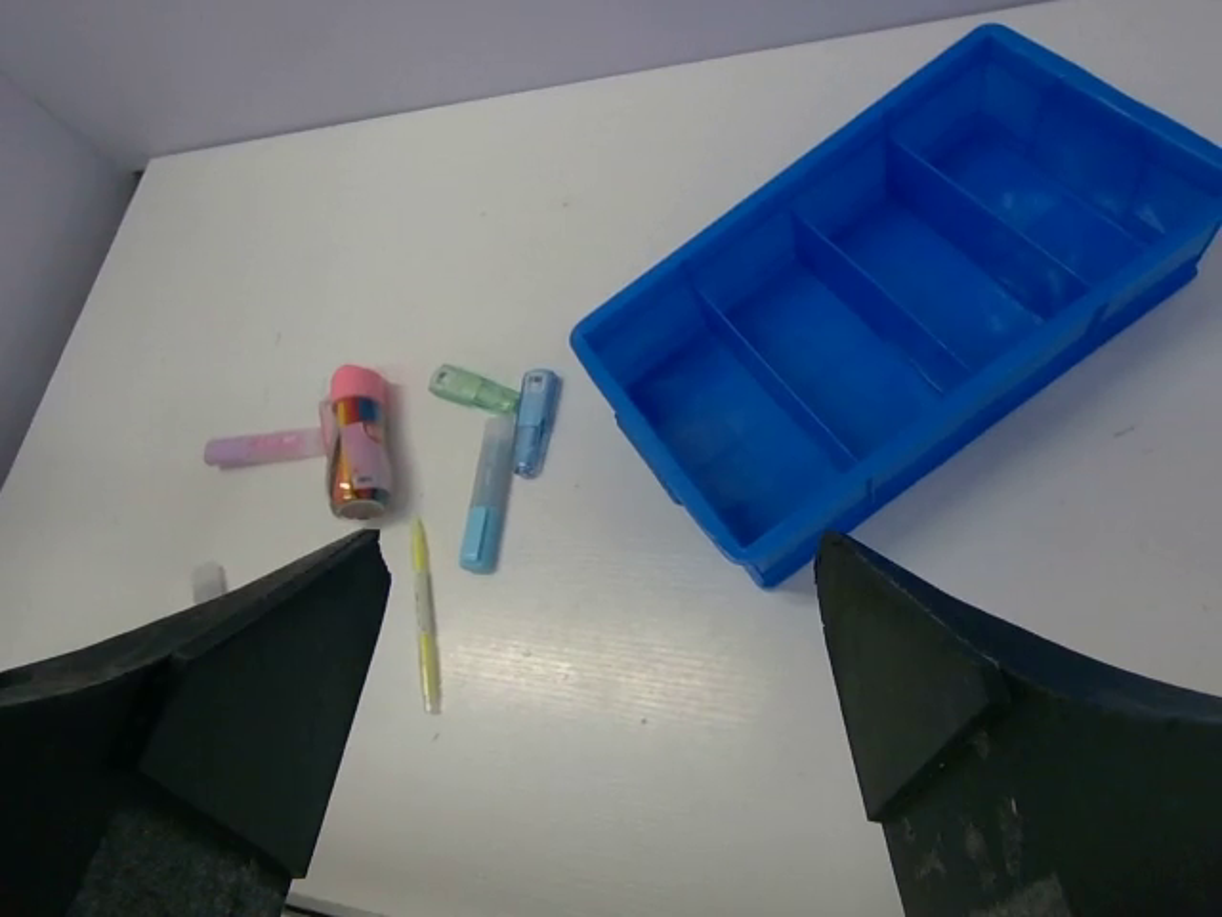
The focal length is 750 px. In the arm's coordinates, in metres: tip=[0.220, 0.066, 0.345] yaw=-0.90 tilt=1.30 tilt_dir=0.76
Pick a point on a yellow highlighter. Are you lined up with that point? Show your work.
Yellow highlighter: at (426, 621)
Spot straight below the gripper: (806, 704)
Offset right in the image ≈ -0.260 m
Offset up in the image ≈ 0.063 m
Image right, in the arm's axes = (cos(yaw), sin(yaw)) = (cos(-0.90), sin(-0.90)) = (0.622, -0.783)
Image up, in the arm's axes = (-sin(yaw), cos(yaw)) = (0.783, 0.622)
Move = offset right × image right + offset up × image up = -0.260 × (0.622, -0.783) + 0.063 × (0.783, 0.622) = (-0.112, 0.243) m
Goal = tip + move = (0.220, 0.066) + (-0.112, 0.243) = (0.108, 0.309) m
Length of the move = √((-0.112)² + 0.243²) = 0.268 m
Lined up (within 0.02 m)? 0.268 ≥ 0.02, so no
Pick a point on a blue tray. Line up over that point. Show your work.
Blue tray: at (850, 310)
Spot straight below the gripper: (806, 704)
Offset right in the image ≈ 0.056 m
Offset up in the image ≈ 0.256 m
Image right, in the arm's axes = (cos(yaw), sin(yaw)) = (cos(-0.90), sin(-0.90)) = (0.622, -0.783)
Image up, in the arm's axes = (-sin(yaw), cos(yaw)) = (0.783, 0.622)
Move = offset right × image right + offset up × image up = 0.056 × (0.622, -0.783) + 0.256 × (0.783, 0.622) = (0.235, 0.115) m
Goal = tip + move = (0.220, 0.066) + (0.235, 0.115) = (0.455, 0.181) m
Length of the move = √(0.235² + 0.115²) = 0.262 m
Lined up already (within 0.02 m)? 0.262 ≥ 0.02, so no
